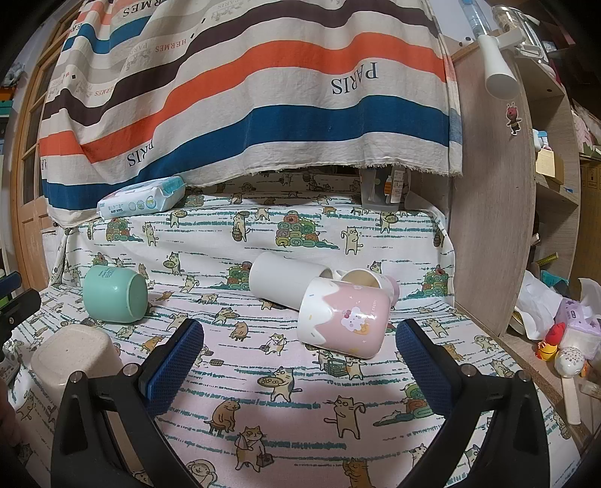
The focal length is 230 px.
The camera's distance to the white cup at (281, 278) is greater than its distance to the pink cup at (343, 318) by 0.114 m.
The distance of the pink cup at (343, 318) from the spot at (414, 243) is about 0.275 m.
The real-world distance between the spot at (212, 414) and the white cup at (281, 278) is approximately 0.216 m.
